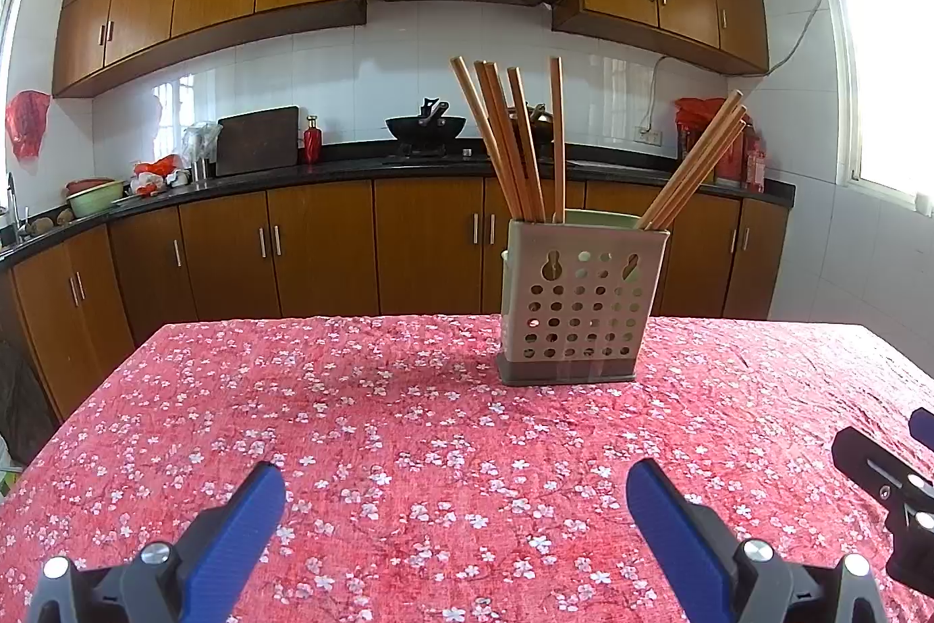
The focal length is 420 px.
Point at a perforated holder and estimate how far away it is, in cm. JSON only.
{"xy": [580, 283], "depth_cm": 31.3}
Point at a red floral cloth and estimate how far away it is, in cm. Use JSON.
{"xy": [457, 597], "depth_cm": 18.1}
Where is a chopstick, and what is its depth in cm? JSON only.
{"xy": [535, 201], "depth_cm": 27.5}
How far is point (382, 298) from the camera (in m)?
1.484
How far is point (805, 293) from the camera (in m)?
1.439
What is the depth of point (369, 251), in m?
1.396
